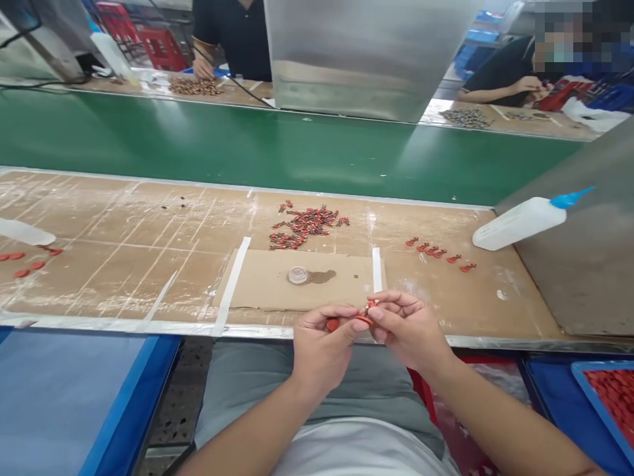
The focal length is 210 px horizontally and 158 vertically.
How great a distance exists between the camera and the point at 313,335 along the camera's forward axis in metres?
0.23

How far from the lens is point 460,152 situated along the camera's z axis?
1.02 metres

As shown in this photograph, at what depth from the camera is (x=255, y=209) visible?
1.634 ft

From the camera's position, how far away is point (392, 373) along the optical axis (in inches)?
14.58

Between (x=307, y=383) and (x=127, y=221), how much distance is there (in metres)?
0.54

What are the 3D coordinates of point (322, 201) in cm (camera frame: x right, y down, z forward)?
(1.7, -12.2, 52.1)

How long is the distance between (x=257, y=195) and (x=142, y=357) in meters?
0.50

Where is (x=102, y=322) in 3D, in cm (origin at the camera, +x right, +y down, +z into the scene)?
(-34.7, 18.2, 34.6)

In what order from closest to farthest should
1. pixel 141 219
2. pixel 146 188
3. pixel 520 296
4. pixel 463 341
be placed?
pixel 463 341
pixel 520 296
pixel 141 219
pixel 146 188

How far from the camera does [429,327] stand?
21.5 cm

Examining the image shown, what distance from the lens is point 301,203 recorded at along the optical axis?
0.51m

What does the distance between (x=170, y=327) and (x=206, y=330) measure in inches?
2.39

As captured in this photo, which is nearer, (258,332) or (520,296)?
(258,332)

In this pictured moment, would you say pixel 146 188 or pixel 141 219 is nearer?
pixel 141 219

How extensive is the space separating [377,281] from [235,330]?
0.27 meters

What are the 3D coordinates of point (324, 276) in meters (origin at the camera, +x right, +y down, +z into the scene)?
(0.016, 0.097, 0.386)

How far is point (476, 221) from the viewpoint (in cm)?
51.3

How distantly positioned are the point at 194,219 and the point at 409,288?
0.50 meters

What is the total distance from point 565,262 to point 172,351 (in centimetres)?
88.3

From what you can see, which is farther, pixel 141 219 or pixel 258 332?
pixel 141 219

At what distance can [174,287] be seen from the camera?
1.239 feet

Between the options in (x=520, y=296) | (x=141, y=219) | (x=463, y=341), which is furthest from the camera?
(x=141, y=219)

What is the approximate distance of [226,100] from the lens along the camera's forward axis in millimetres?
916
